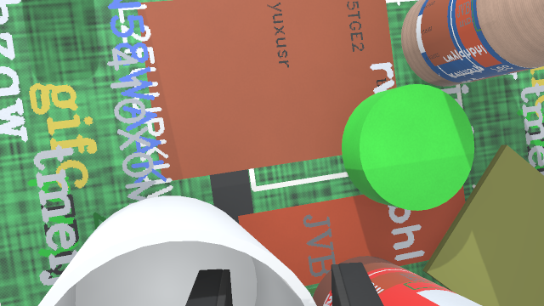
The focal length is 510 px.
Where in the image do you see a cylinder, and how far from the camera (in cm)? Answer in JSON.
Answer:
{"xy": [409, 147], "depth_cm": 22.8}

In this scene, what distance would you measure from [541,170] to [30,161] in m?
0.252

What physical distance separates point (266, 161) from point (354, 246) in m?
0.061

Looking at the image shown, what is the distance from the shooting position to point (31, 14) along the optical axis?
0.212 m

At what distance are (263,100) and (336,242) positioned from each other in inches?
3.01

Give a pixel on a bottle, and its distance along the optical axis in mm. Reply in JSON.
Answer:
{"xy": [473, 39], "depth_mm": 199}

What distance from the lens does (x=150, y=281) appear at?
22.0cm

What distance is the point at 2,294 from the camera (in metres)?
0.210

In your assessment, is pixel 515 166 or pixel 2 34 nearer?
pixel 2 34

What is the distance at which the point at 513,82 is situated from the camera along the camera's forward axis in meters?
0.265

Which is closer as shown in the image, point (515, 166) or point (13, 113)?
point (13, 113)

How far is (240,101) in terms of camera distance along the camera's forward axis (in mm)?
232

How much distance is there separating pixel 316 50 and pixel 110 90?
0.096m

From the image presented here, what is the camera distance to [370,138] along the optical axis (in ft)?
0.733

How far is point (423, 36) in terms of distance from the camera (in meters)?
0.230

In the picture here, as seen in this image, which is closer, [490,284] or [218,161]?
[218,161]

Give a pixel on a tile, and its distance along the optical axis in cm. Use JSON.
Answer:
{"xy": [496, 238], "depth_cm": 25.8}

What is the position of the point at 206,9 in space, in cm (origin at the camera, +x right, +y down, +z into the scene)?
(-3.0, -6.5, 22.9)

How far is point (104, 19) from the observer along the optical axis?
21.9cm

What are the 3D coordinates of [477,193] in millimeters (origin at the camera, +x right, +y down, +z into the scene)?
(104, 20, 256)
